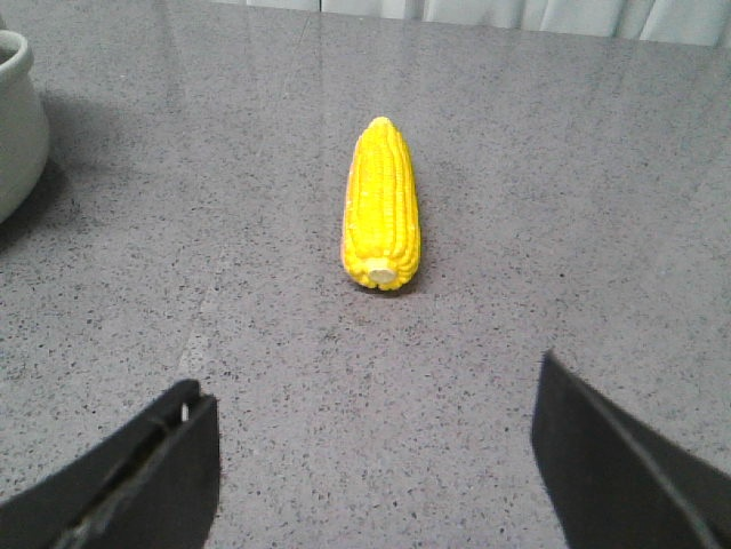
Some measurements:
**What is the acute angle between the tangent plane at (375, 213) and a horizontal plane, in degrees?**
8

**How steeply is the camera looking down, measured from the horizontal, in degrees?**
46

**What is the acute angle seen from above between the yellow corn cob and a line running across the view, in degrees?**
90

